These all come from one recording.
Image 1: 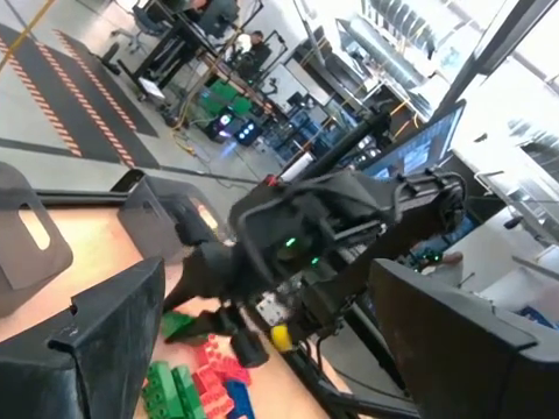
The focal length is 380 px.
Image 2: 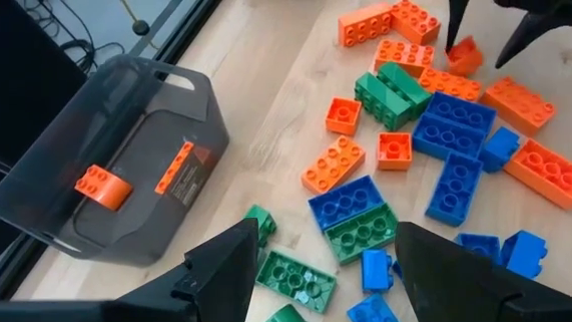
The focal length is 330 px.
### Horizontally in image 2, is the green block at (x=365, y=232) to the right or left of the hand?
right

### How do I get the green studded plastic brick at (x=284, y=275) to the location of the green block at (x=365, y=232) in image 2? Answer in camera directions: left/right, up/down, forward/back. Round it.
7 cm right, 4 cm up, 1 cm forward

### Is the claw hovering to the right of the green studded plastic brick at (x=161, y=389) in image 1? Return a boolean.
true

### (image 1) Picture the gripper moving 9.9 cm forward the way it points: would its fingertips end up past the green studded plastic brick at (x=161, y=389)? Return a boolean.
false

